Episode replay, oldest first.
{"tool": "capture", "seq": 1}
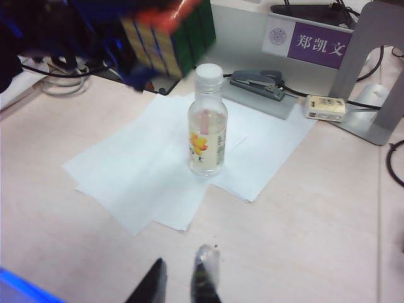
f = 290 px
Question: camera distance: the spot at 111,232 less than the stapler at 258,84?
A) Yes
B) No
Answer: A

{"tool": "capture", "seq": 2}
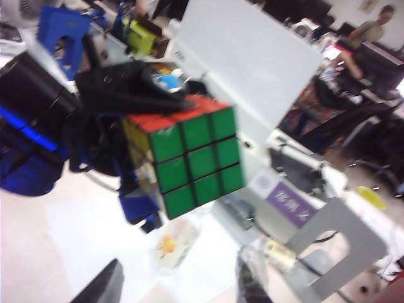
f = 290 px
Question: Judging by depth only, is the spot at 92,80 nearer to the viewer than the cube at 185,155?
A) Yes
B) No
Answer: B

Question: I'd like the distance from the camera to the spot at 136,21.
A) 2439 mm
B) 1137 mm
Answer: B

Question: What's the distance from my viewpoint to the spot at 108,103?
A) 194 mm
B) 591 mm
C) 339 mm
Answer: A

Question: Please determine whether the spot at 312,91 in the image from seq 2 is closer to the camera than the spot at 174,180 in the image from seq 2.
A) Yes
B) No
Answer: B

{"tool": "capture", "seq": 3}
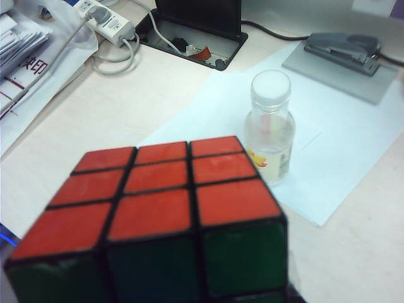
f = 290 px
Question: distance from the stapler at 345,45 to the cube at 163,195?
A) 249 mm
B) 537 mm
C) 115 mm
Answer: B

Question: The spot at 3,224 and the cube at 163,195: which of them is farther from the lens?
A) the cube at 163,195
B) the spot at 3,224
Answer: B

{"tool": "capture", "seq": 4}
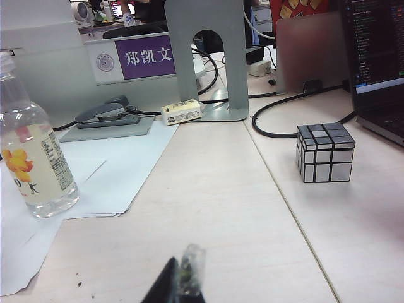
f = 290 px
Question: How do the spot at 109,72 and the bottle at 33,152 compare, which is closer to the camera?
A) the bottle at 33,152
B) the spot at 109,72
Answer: A

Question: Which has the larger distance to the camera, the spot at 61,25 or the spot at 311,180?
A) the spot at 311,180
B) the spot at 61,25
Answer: B

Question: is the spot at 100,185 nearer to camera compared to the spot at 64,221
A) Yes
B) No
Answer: B

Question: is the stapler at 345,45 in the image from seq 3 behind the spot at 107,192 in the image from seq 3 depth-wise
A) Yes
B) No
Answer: A

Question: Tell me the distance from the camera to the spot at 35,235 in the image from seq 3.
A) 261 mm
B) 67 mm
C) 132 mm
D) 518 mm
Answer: B

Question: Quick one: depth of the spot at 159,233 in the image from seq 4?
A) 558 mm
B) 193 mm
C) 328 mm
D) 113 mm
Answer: C

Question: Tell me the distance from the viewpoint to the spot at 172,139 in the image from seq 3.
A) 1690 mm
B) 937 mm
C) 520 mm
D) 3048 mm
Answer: C

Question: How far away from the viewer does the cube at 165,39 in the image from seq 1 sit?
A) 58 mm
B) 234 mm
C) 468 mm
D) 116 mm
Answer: B

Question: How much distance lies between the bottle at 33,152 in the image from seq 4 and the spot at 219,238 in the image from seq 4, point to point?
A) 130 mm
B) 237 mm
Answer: B

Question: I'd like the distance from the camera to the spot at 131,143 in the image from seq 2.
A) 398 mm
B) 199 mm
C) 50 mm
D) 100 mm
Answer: B

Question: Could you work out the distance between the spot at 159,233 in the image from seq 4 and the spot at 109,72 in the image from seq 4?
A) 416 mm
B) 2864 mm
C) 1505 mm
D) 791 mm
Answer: A

